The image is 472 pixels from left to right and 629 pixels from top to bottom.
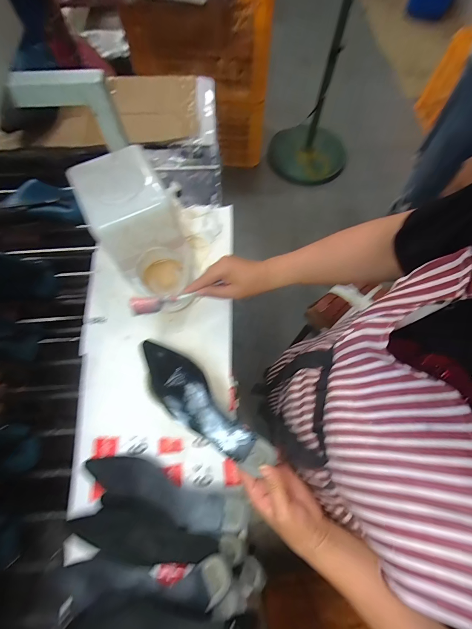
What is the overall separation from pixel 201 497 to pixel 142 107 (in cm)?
100.3

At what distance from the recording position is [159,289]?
1.666 feet

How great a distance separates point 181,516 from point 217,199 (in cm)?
61.2

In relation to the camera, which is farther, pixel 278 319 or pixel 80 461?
pixel 278 319

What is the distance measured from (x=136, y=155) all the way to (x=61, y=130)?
41.1 centimetres

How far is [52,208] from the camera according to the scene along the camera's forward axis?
64.0 centimetres

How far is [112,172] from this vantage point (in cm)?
45.1

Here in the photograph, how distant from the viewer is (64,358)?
548 millimetres

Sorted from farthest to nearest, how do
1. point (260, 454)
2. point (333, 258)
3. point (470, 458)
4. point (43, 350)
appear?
point (43, 350) → point (333, 258) → point (260, 454) → point (470, 458)

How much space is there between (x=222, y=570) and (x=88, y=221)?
53.3cm

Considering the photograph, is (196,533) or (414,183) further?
(414,183)

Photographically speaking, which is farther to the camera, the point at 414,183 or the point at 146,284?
the point at 414,183

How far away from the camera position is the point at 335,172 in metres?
1.79

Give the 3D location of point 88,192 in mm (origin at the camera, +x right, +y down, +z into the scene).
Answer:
(-228, -188, 432)

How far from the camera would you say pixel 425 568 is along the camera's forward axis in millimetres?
176

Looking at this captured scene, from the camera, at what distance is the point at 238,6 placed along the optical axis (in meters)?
1.06

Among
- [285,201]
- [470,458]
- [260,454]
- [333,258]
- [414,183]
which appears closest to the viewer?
[470,458]

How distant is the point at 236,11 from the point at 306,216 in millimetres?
944

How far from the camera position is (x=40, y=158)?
700 mm

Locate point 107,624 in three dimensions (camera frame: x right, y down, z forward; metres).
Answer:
(-0.169, 0.409, 0.368)

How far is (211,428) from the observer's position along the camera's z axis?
39.7 centimetres

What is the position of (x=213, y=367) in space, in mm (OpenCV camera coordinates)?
(-42, 98, 514)

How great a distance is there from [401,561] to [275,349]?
1.04 meters
